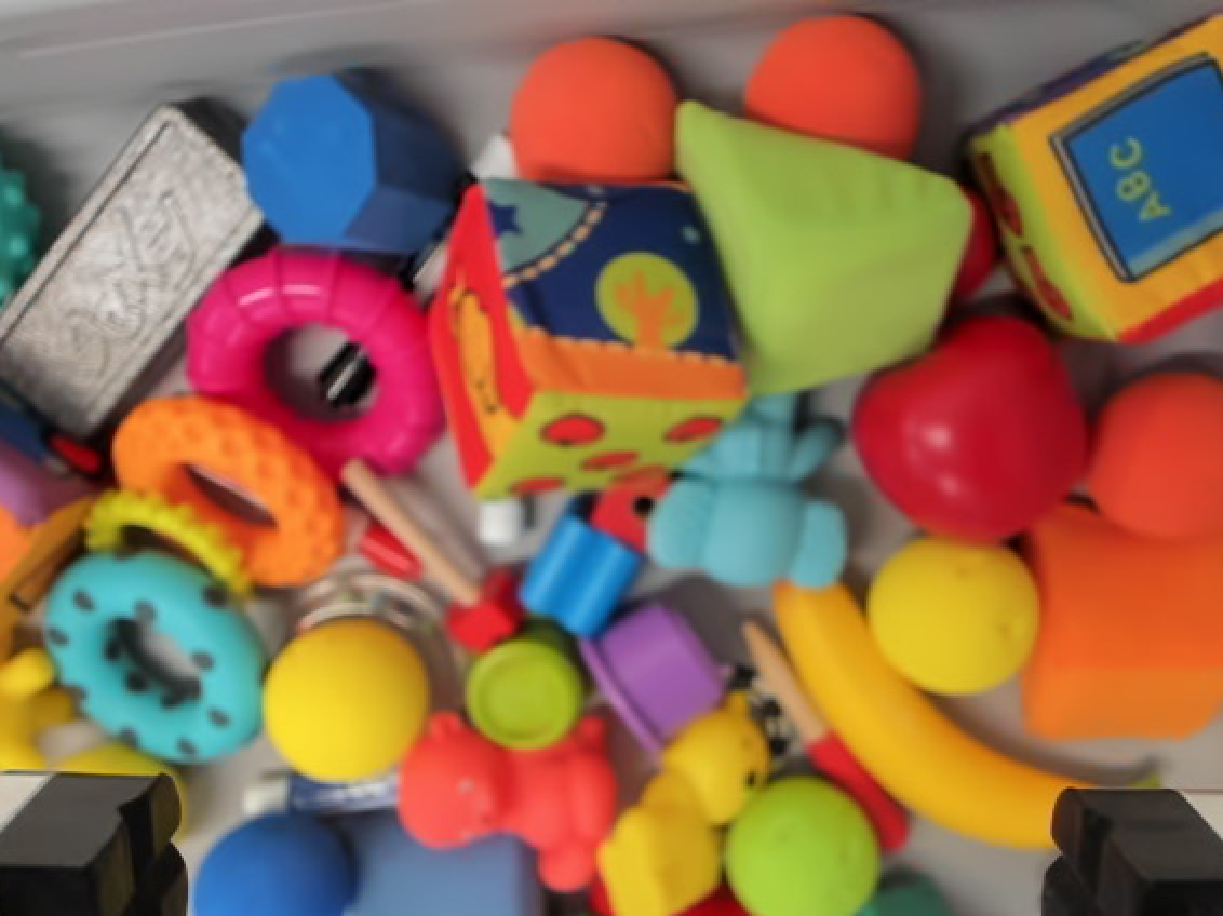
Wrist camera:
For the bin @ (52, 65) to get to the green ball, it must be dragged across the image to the right.
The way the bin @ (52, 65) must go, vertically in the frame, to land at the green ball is down.
